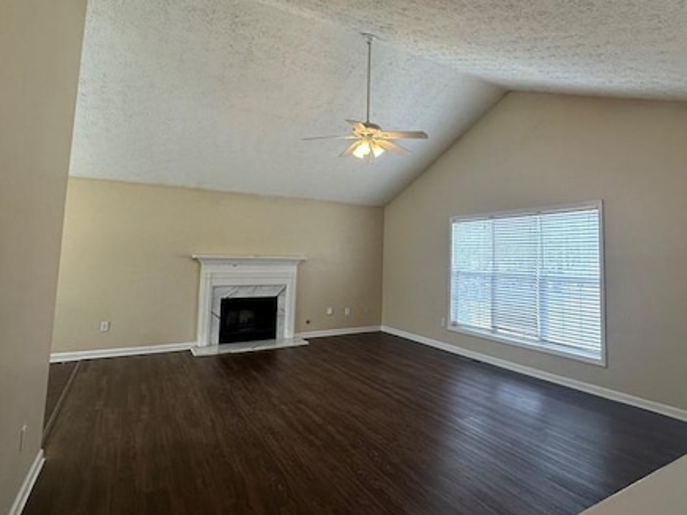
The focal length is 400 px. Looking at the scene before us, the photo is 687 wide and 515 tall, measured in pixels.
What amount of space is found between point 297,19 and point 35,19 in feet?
7.73

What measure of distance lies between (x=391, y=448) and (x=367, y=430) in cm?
35

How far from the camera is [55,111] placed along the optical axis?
239 cm

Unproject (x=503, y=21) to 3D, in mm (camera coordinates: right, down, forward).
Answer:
(1022, -1504, 2325)

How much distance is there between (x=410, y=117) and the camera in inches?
207

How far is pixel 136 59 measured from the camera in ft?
13.1

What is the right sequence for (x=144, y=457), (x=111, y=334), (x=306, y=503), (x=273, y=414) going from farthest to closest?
(x=111, y=334) → (x=273, y=414) → (x=144, y=457) → (x=306, y=503)

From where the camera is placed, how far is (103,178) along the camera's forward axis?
5.91 m

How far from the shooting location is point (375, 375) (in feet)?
16.3

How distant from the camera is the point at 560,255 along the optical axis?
14.7ft

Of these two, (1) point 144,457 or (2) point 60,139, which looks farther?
(1) point 144,457

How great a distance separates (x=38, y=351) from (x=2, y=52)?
5.83 ft

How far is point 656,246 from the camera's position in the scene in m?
3.54

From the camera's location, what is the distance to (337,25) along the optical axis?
3.78 m

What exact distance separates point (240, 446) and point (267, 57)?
3558 mm

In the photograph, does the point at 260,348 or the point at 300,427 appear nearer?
the point at 300,427

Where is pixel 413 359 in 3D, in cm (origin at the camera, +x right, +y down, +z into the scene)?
(102, 138, 566)

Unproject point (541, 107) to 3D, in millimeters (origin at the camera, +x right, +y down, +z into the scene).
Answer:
(2472, -1867, 4590)

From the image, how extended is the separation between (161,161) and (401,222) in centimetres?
393

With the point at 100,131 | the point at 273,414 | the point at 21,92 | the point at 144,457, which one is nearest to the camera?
the point at 21,92

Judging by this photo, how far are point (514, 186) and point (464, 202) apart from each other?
947 millimetres

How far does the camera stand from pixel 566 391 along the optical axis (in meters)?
4.22

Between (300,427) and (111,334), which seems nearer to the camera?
(300,427)
